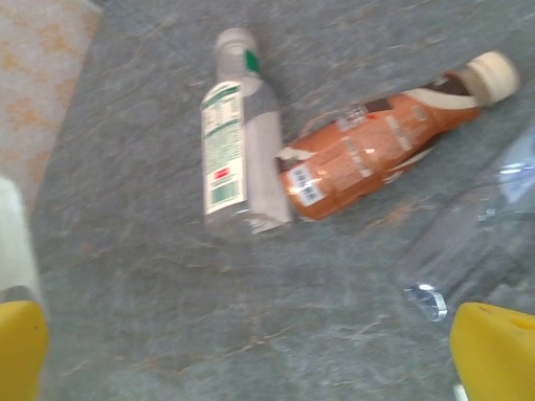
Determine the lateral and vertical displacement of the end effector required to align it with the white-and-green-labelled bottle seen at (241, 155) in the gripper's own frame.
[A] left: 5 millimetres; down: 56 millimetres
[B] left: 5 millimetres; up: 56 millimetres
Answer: [A]
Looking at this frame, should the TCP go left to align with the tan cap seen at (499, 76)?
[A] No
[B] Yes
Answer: [A]
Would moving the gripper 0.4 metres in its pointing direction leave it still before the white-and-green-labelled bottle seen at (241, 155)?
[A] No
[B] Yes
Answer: [A]
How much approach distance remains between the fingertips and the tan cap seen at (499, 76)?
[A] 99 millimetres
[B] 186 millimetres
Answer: [B]
